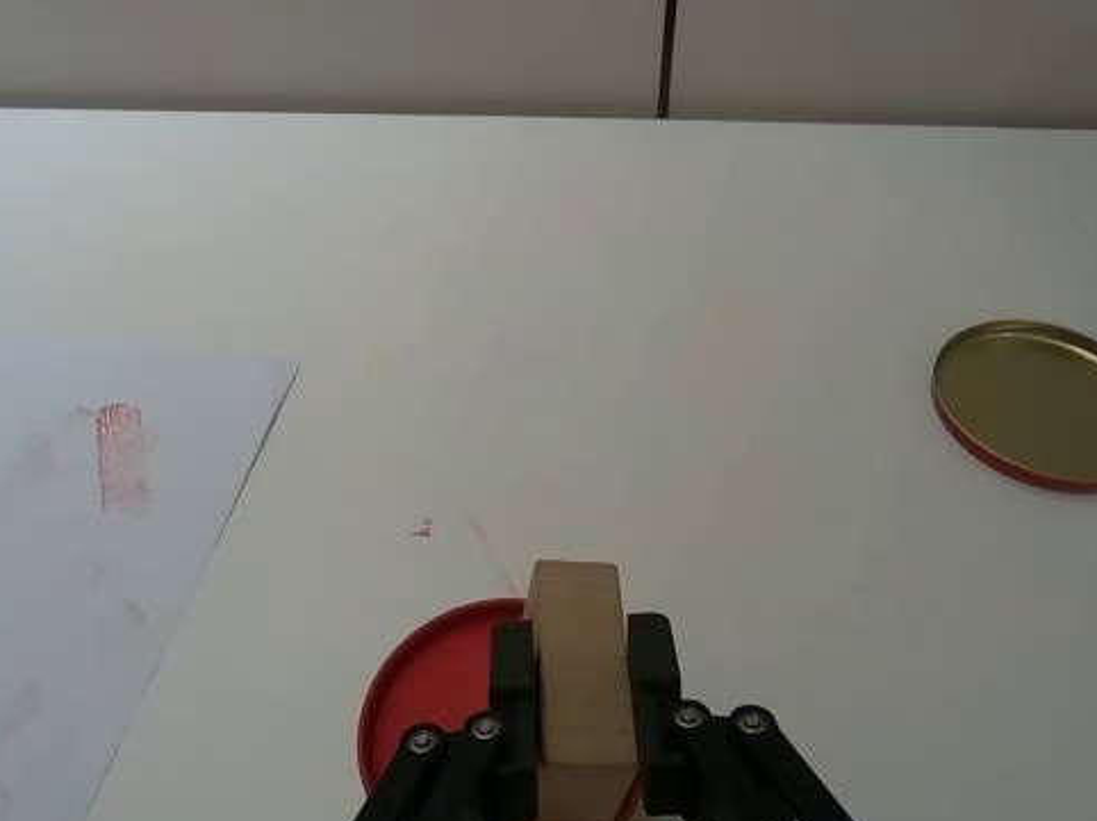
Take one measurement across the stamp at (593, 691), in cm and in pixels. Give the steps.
Real span ≈ 1.6 cm
Opposite edges: (542, 695), (628, 690)
Span in the image = √((628 - 542)² + (695 - 690)²) = 86 px
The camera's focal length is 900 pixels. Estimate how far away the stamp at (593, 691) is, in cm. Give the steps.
Distance = focal length · real span / span in the image = 900 · 1.6 / 86 = 16.7 cm
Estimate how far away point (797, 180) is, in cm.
35.1
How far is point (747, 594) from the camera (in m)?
0.230
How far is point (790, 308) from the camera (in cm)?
30.4
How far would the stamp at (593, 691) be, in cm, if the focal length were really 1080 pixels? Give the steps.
Distance = focal length · real span / span in the image = 1080 · 1.6 / 86 = 20.1 cm
